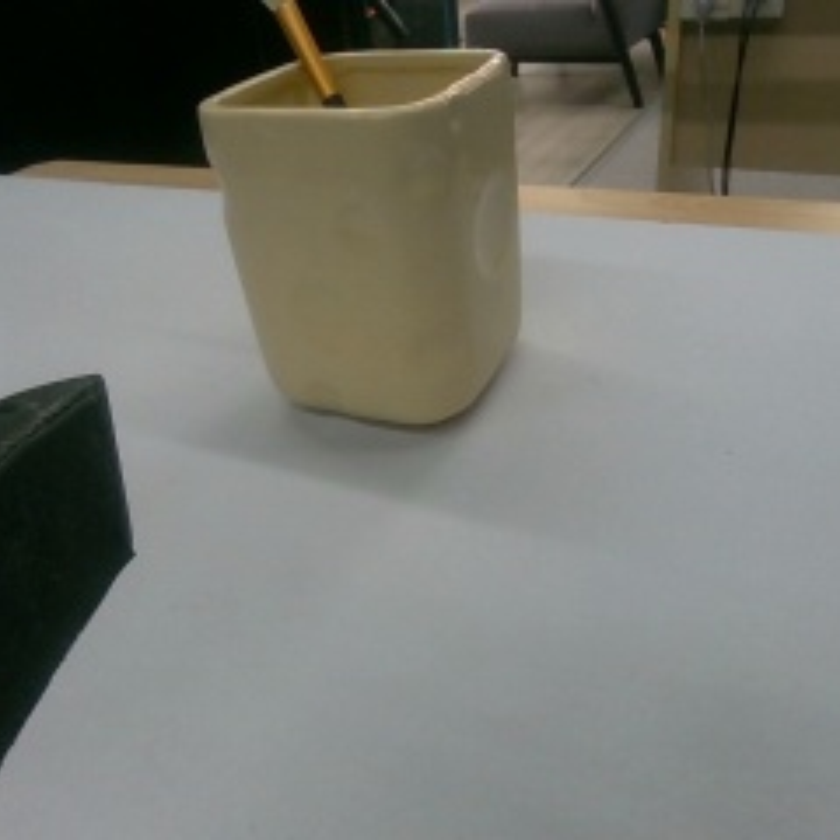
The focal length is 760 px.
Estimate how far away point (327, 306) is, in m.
0.25
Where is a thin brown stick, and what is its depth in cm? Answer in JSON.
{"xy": [302, 54], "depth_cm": 27.0}
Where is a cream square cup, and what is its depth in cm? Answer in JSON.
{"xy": [383, 229], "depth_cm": 22.5}
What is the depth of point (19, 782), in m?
0.17
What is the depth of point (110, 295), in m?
0.40
